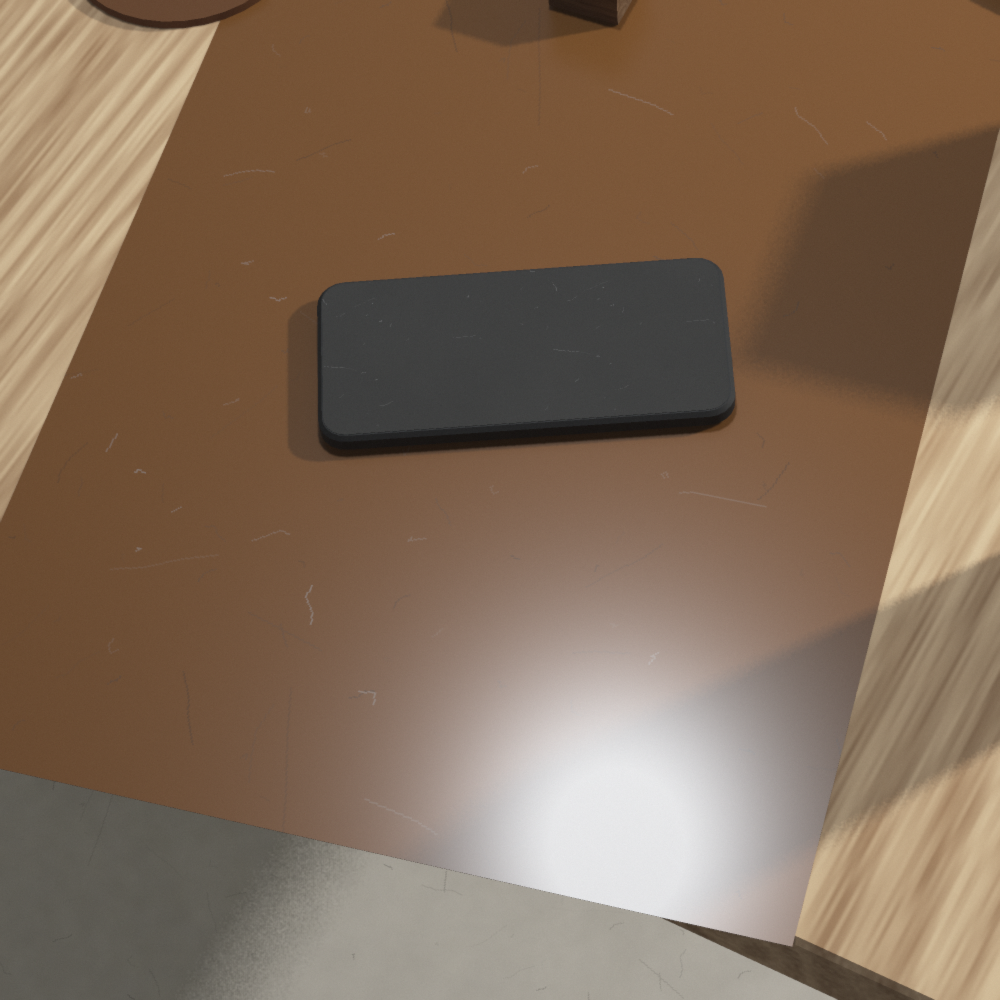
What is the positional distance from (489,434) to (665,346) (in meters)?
0.072

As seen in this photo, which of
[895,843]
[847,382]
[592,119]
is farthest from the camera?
[592,119]

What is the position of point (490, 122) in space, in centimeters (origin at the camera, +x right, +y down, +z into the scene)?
(-0.4, -14.5, 121.6)

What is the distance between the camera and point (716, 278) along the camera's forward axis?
1.156 meters

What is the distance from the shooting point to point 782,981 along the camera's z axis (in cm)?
191.7

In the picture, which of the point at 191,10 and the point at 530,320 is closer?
the point at 530,320

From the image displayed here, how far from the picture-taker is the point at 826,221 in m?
1.179

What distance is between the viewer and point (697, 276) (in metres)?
1.158

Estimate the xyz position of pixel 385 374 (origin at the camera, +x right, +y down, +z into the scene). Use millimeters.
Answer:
(-41, -45, 1141)

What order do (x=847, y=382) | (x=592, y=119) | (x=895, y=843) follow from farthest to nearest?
(x=592, y=119)
(x=847, y=382)
(x=895, y=843)

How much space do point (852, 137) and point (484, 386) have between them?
182mm

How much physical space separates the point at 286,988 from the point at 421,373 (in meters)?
0.872

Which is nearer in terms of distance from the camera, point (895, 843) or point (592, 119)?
point (895, 843)

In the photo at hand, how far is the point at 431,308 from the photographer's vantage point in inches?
45.55

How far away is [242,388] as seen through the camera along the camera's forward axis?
1152mm

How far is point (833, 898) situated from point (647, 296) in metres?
0.248

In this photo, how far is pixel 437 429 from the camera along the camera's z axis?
1.127 metres

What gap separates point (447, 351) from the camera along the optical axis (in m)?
1.145

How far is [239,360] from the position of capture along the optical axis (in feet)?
3.804

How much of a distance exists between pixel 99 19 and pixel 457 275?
8.02 inches

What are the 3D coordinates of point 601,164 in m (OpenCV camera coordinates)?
(0.039, -0.127, 1.201)

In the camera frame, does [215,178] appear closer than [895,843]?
No
